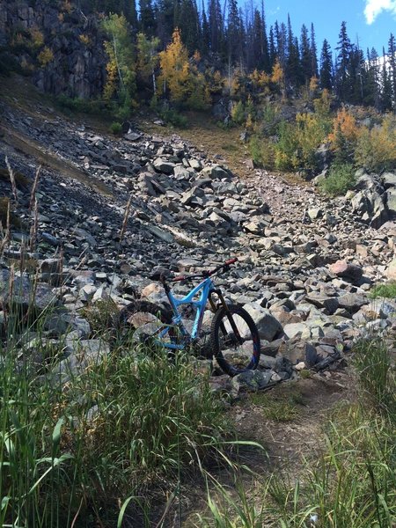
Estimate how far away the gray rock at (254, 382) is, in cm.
392.2
